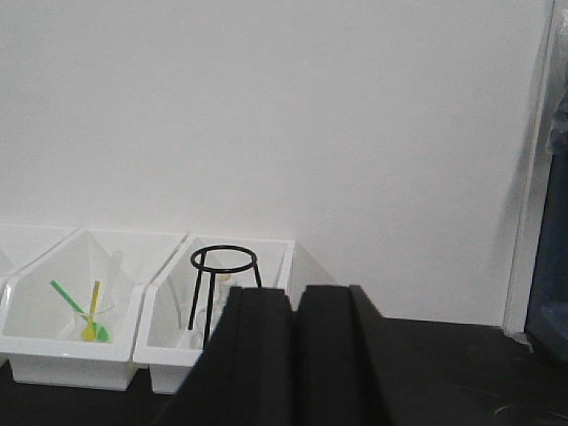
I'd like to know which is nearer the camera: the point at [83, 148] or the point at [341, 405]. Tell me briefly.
Going with the point at [341, 405].
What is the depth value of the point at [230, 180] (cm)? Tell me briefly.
The point at [230, 180] sits about 74.3 cm away.
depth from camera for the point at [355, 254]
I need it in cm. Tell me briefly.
Depth: 76.0 cm.
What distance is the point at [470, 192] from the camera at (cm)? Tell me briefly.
I'd estimate 72.0 cm.
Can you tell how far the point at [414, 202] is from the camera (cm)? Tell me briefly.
It's 73.1 cm away.
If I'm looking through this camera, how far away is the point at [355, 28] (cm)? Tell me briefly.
About 66.8 cm.
